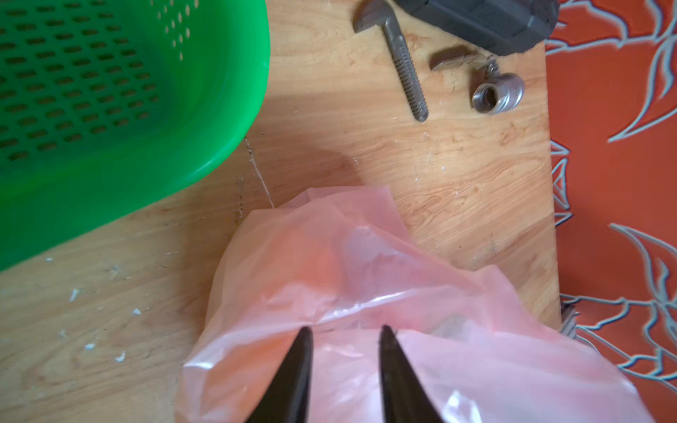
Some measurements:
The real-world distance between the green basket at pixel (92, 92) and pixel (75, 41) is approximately one inch.
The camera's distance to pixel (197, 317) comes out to seven inches.
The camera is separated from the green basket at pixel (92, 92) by five inches.
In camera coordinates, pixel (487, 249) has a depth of fifteen inches.
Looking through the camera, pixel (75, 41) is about five inches away.
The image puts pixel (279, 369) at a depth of three inches.
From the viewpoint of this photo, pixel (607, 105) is eighteen inches away.
